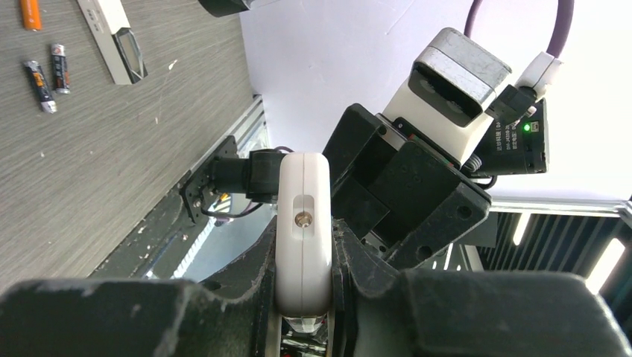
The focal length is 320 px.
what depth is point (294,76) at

~76.2 cm.

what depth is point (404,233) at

~21.5 cm.

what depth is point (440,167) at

~18.7 cm.

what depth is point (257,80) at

~78.0 cm.

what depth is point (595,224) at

~263.0 cm.

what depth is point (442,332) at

~3.1 cm.

